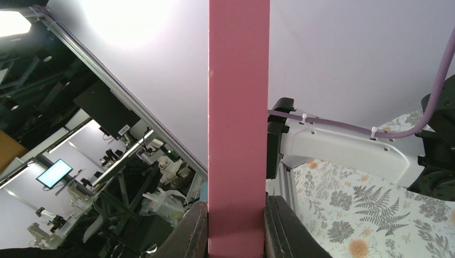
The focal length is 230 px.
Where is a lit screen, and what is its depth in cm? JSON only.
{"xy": [54, 173], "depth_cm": 291.9}
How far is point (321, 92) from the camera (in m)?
0.743
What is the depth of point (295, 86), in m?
0.748
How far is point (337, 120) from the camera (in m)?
0.784
